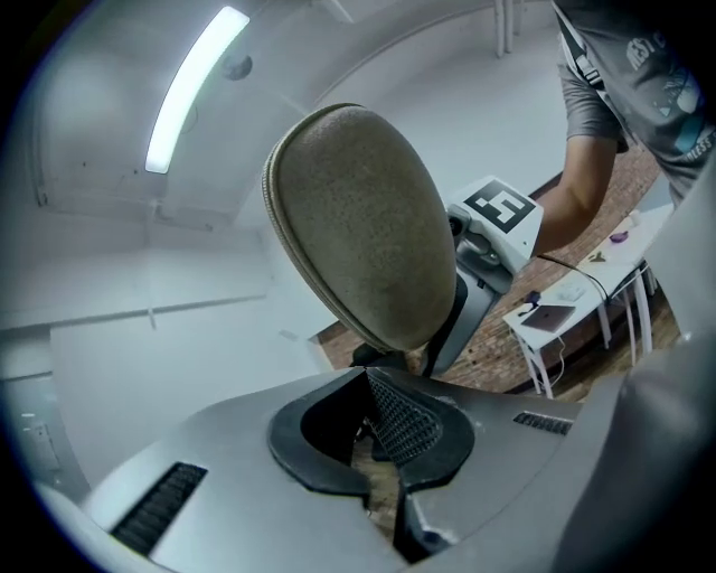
In this picture, how far from the camera is point x=298, y=340?
approx. 187 centimeters
Which is closer: point x=254, y=354, point x=236, y=254?
point x=254, y=354
What's the z-distance of point x=266, y=156 from the camera?
approx. 138 centimeters
Length of the straight line joining point x=227, y=268 and point x=280, y=363?
approx. 122 centimeters
How far into the scene is point x=218, y=334, counting from the camera?
approx. 129 centimeters
